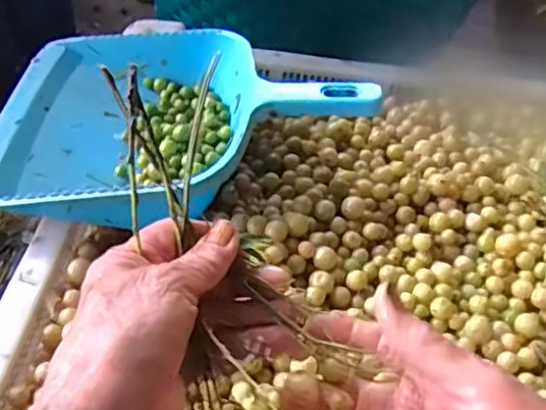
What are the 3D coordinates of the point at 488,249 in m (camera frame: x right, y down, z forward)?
(0.183, 0.038, 0.512)

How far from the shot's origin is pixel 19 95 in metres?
0.526

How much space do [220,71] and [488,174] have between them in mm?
270

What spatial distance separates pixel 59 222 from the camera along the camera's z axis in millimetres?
465

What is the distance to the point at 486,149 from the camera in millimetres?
579

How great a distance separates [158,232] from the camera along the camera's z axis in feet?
0.980

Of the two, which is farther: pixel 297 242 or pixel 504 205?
pixel 504 205

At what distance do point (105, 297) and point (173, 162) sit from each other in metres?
0.280

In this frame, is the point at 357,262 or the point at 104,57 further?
the point at 104,57

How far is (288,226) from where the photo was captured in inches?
18.52

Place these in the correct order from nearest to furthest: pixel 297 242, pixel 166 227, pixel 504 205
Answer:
1. pixel 166 227
2. pixel 297 242
3. pixel 504 205

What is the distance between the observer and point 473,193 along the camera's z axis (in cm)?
53.7

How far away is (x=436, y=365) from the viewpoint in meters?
0.258

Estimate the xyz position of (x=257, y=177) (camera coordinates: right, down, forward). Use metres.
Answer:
(-0.014, -0.024, 0.532)

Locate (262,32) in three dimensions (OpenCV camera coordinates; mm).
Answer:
(-14, -220, 755)

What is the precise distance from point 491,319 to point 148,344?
0.327 meters

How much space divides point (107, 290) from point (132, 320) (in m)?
0.024

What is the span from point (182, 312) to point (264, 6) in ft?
1.799

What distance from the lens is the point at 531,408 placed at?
0.247 meters

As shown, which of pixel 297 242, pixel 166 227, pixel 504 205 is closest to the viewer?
pixel 166 227

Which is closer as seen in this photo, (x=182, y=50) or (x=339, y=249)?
(x=339, y=249)

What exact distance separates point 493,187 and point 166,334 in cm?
39.6

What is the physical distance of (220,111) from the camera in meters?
0.559
